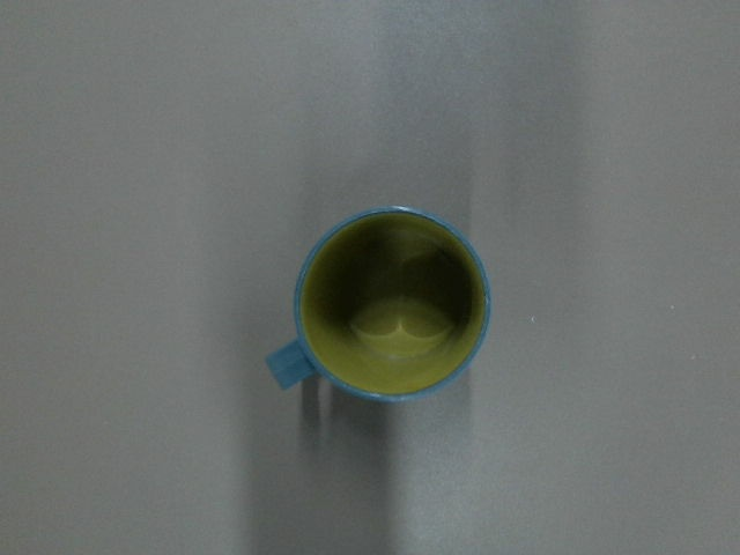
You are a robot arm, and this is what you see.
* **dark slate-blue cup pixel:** (394, 303)
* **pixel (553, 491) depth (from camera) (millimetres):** 315
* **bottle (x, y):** no bottle in this image
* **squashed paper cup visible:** 0
